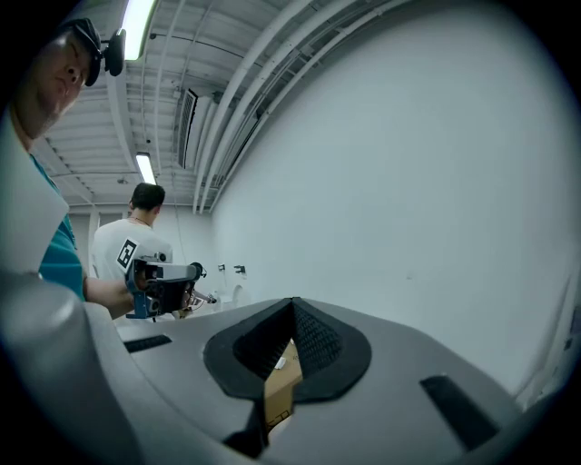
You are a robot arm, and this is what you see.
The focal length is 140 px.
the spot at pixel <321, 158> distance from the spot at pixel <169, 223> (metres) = 3.92
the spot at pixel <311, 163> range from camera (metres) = 0.82
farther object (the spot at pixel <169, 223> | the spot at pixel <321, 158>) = spot at pixel <169, 223>
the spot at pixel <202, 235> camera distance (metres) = 3.25
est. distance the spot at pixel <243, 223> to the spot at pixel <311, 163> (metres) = 1.17
